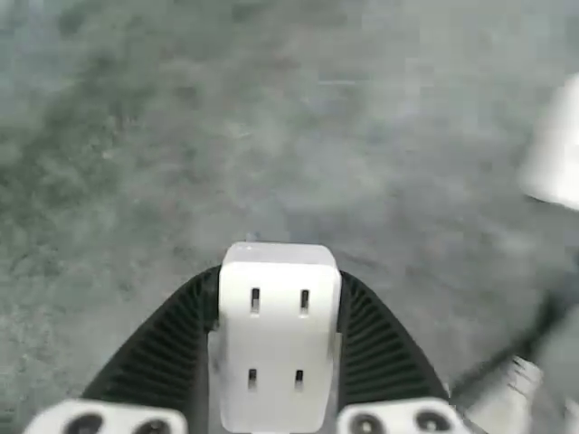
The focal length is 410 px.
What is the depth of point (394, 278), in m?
0.182
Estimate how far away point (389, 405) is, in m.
0.077
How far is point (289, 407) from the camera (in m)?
0.113
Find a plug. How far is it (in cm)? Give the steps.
Position in the image: (280, 289)
Opposite edges: (220, 337), (335, 339)
Apparent size = sqrt((335 - 220)**2 + (339 - 337)**2) = 115 px
Actual size ~ 3.2 cm
Distance = focal length * actual size / apparent size = 410 * 3.2 / 115 = 11.4 cm
